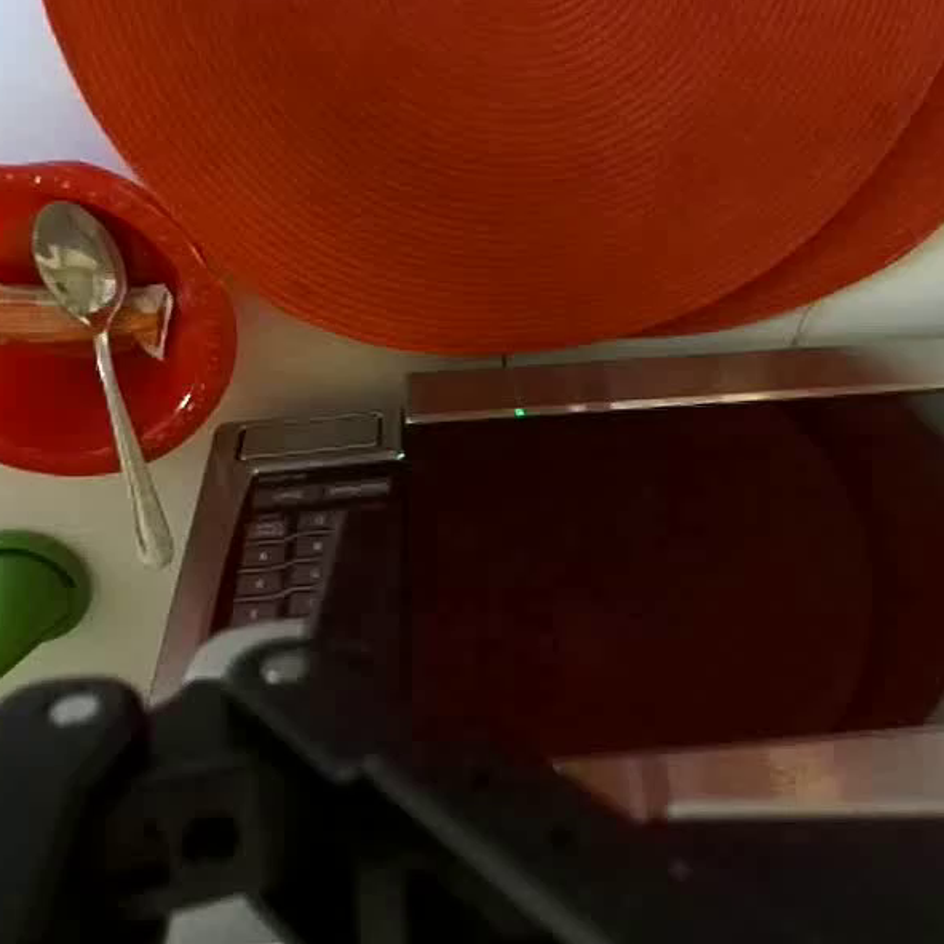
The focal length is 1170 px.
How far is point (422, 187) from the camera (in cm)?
51.6
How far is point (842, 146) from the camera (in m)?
0.525
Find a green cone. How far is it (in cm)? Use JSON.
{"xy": [16, 574], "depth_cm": 58.5}
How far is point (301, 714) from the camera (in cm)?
10.8
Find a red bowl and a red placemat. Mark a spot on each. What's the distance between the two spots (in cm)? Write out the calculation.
Red bowl: at (10, 398), depth ≈ 52.3 cm
Red placemat: at (507, 66), depth ≈ 49.3 cm
Difference across the image ≈ 26.2 cm
Depth difference = 52.3 - 49.3 = 3.0 cm
Distance = √(difference across the image² + depth difference²) = √(26.2² + 3.0²) = 26.4 cm
